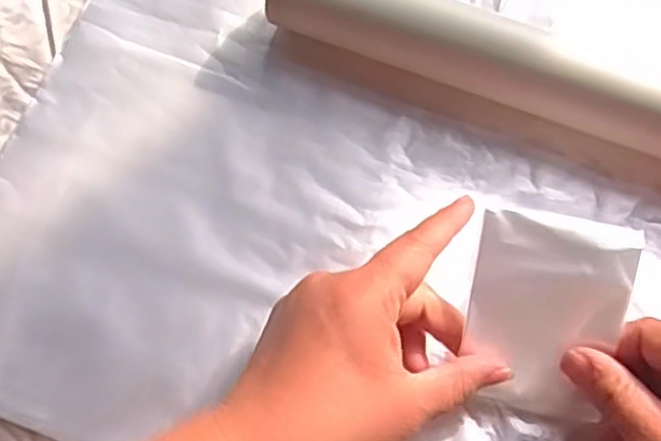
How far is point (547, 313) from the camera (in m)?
0.286
